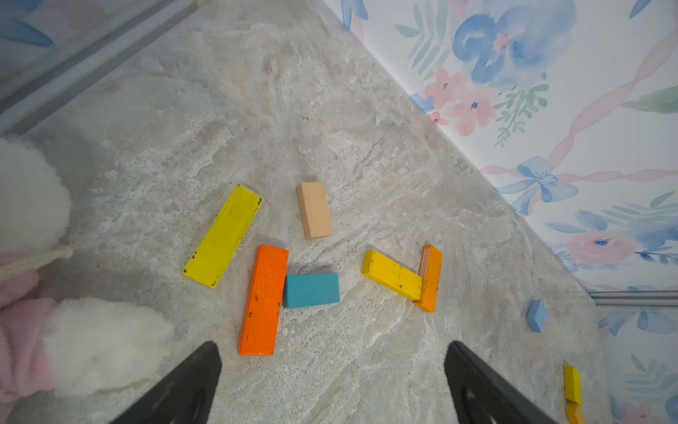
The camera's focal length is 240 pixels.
[request] To widen the gap between the yellow block seen at <208, 262> and the bare wood block seen at <311, 195> by nudging only the bare wood block seen at <311, 195>, which side of the bare wood block seen at <311, 195> do you touch, left or right, in the camera's view? Return JSON.
[reply] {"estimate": "left"}
[request] Scanning this photo from top to bottom, which of the bare wood block seen at <311, 195> or the yellow block seen at <208, 262> do you reach last? Return JSON.
[reply] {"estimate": "the yellow block"}
[request] To separate the red-orange block seen at <257, 331> from the gripper, is it good advice to move the red-orange block seen at <257, 331> toward the camera image's left? Return JSON.
[reply] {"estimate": "yes"}
